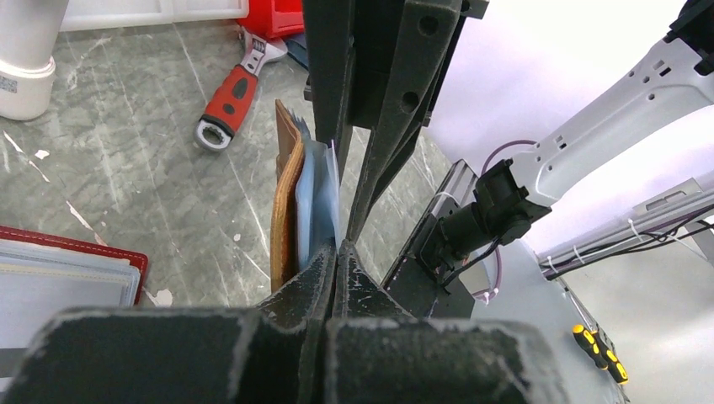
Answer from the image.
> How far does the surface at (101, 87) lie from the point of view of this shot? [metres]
Depth: 0.29 metres.
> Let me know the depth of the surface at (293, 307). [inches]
Somewhere near 3 inches.
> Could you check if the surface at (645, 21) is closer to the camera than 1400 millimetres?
yes
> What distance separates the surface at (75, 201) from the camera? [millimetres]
It's 239 millimetres away.
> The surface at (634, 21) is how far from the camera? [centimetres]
Around 58 centimetres.
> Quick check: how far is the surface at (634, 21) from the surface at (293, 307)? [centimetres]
My estimate is 75 centimetres.
